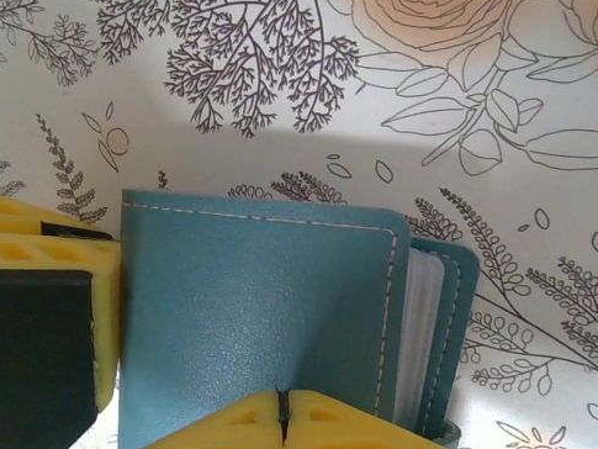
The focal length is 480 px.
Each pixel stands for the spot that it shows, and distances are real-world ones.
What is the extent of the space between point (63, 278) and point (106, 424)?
0.258 feet

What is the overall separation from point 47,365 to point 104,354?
14 millimetres

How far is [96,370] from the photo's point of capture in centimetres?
9.9

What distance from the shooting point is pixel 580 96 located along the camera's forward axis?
9.9 cm

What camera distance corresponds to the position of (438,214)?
0.109 meters

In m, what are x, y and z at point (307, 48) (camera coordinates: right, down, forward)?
(0.002, -0.041, 0.112)

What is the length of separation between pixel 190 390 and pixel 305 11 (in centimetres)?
8.9

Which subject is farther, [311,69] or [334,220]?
[311,69]

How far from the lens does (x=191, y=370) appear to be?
0.102 metres

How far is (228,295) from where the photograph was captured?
0.098 meters

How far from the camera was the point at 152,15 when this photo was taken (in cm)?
12.2

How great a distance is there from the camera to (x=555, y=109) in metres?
0.100

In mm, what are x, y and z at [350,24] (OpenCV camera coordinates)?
(12, -45, 109)

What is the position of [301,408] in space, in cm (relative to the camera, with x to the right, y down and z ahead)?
(0.0, 3.1, 8.1)

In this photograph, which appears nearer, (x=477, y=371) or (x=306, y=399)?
(x=306, y=399)

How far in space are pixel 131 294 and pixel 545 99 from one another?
3.81 inches

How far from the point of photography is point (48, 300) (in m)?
0.084

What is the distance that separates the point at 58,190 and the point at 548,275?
0.130m

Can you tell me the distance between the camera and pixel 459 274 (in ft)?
0.348

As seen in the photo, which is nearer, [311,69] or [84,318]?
[84,318]

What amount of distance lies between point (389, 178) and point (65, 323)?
0.244 ft
